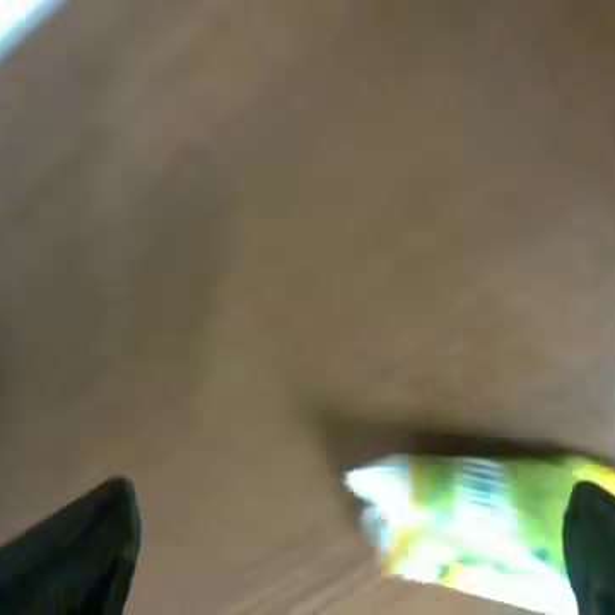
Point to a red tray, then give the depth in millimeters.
There isn't a red tray in this view.

